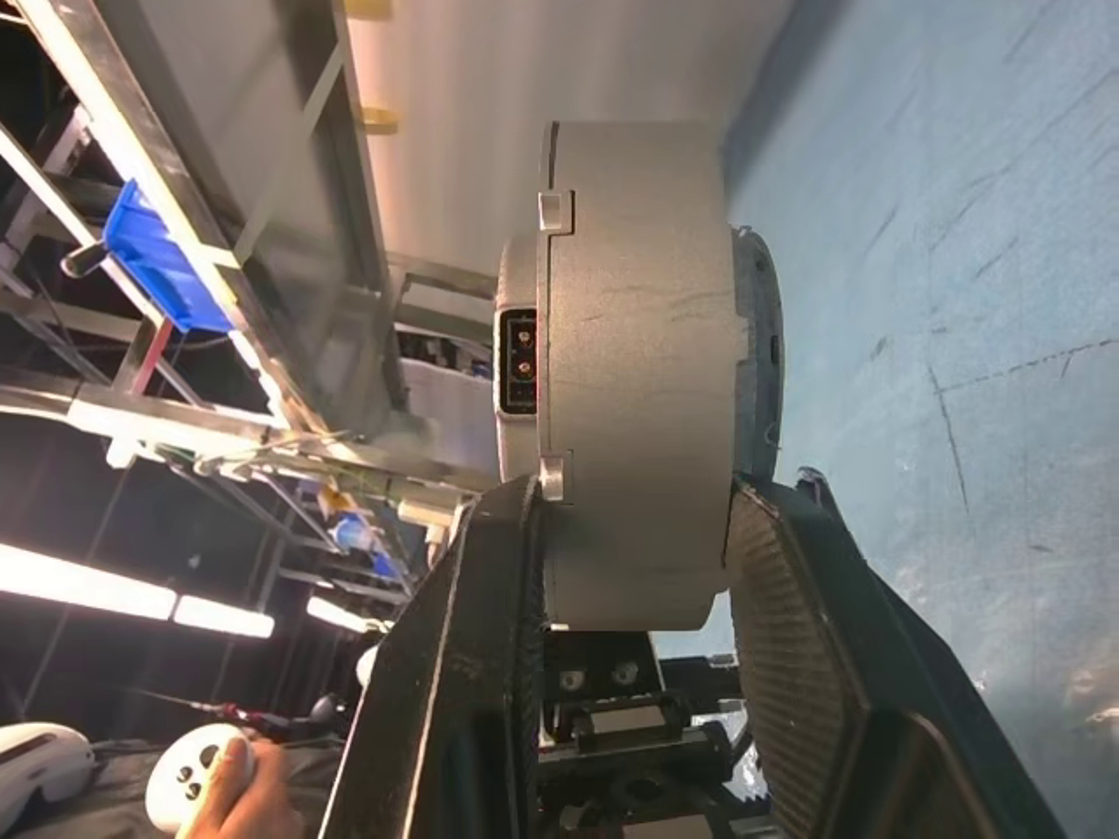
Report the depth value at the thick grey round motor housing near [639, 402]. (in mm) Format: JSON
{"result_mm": 91}

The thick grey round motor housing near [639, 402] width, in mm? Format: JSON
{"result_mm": 42}

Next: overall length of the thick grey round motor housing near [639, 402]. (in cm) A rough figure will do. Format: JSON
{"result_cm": 8}

